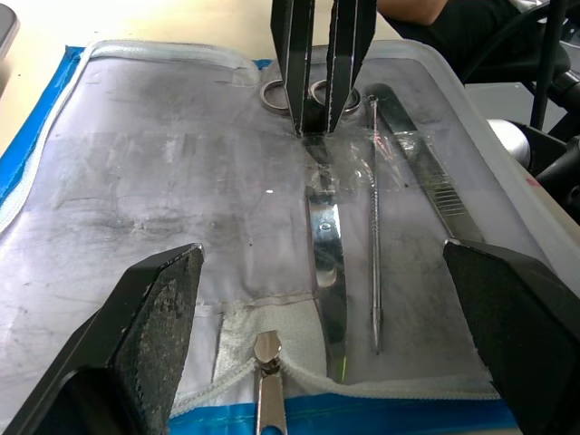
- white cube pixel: not in frame
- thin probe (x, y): <373, 244>
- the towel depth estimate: no towel in this image
